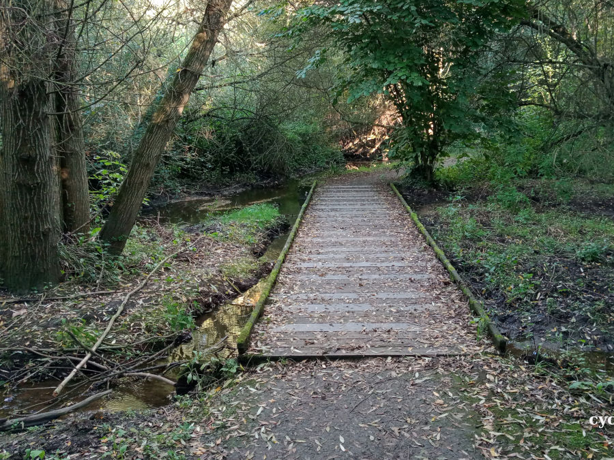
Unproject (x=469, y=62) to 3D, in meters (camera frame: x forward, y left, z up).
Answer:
(10.56, -3.89, 4.02)

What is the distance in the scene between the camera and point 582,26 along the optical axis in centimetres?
938

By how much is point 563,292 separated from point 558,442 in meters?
3.43

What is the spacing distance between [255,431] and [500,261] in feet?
16.4

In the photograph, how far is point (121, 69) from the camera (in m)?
7.77

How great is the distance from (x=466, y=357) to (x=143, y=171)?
5.49m

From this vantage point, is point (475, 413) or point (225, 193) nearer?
point (475, 413)

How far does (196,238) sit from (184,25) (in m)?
4.18

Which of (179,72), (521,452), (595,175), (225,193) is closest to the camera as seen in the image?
(521,452)

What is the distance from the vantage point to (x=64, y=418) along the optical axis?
4.49 m

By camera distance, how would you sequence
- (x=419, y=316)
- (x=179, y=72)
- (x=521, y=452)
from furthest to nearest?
(x=179, y=72), (x=419, y=316), (x=521, y=452)

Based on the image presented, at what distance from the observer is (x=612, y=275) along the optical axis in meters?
6.33

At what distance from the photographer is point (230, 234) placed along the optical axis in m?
10.3

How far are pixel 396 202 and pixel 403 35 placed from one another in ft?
14.6

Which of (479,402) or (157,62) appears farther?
(157,62)

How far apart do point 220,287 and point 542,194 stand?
28.6 ft

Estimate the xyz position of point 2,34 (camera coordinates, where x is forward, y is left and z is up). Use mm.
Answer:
(5616, 3546, 2292)

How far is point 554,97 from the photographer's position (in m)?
11.1

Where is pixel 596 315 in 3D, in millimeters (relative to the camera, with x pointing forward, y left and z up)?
(5574, -3742, -1104)

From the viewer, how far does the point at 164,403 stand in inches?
188

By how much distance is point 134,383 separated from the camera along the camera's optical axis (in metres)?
5.25

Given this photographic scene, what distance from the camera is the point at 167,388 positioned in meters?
5.16

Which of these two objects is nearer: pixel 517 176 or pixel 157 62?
pixel 157 62
